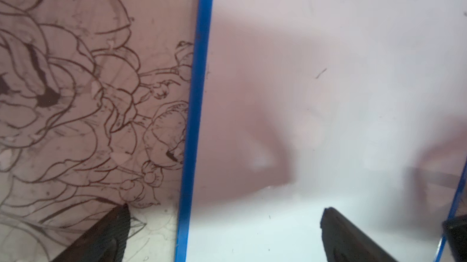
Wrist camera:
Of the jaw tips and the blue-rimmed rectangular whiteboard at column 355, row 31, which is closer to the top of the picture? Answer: The blue-rimmed rectangular whiteboard at column 355, row 31.
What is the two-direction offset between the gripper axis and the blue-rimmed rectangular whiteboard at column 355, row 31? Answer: Right 2.7 inches, up 2.9 inches.
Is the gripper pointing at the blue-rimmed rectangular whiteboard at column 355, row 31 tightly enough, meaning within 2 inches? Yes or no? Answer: No.
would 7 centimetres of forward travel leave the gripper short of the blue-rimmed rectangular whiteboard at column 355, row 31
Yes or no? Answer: No.
